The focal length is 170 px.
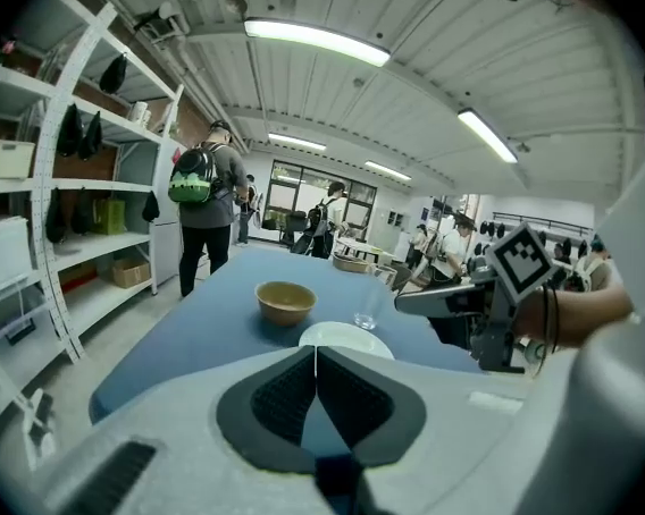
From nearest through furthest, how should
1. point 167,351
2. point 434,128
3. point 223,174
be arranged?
point 167,351
point 223,174
point 434,128

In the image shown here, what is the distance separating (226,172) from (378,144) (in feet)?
10.943

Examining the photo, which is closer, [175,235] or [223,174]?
[223,174]

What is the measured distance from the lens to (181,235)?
172.5cm

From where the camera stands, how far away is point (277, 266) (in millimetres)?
614

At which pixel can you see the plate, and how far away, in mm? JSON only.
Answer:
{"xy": [343, 336], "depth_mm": 282}

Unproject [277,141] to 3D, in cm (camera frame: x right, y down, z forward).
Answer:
(-118.9, -317.0, 407.2)

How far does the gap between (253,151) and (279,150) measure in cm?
78.6

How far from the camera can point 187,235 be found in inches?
46.98

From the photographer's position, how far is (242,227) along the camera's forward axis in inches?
152.15

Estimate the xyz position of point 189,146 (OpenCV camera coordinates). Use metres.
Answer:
(-2.132, -1.819, 2.062)

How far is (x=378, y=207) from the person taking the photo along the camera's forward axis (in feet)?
17.869

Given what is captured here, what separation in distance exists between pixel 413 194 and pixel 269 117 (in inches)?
197.21

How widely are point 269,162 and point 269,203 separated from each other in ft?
4.050

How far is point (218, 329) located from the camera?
0.229m

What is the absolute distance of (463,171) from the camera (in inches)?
118.18

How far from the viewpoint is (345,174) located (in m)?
5.033

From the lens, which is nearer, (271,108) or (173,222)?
(173,222)

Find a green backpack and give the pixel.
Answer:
(192, 178)
